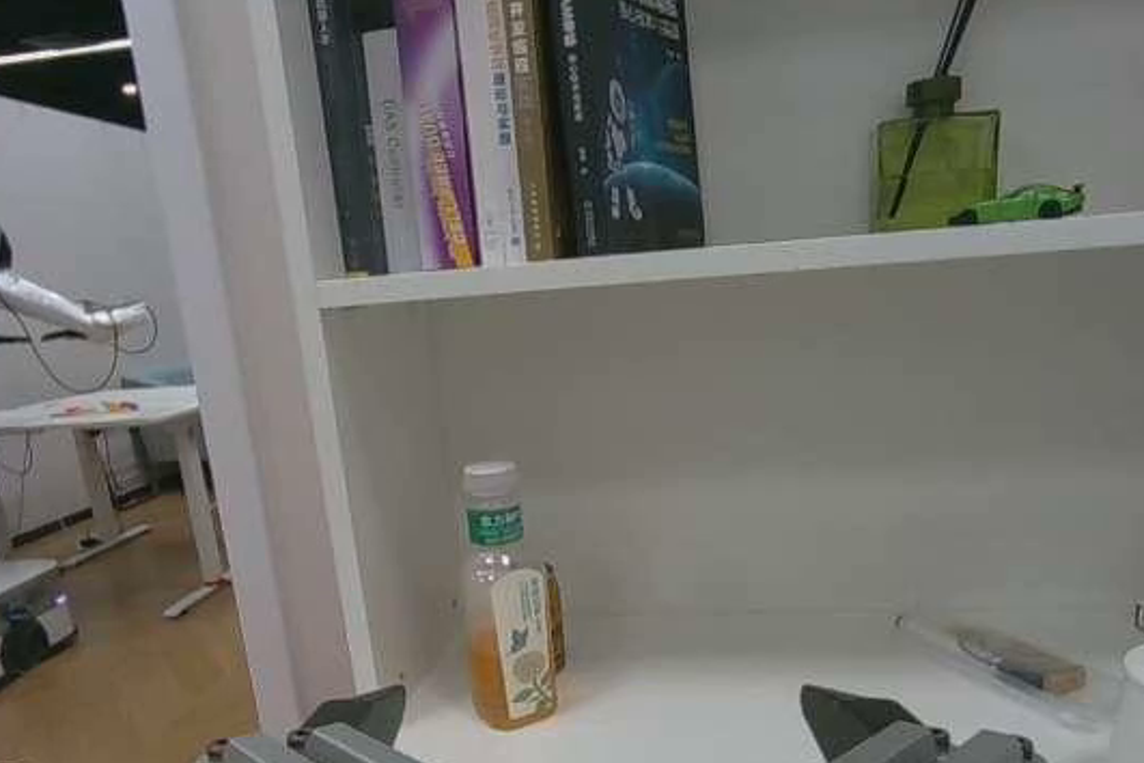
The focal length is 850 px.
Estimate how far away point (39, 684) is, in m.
2.543
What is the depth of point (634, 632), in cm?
79.1
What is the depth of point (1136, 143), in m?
0.662
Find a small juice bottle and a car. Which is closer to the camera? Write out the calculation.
Small juice bottle: pixel (503, 587), depth ≈ 60.7 cm
Car: pixel (1039, 199), depth ≈ 50.6 cm
Compare the depths: 50.6 < 60.7
Closer to the camera: car
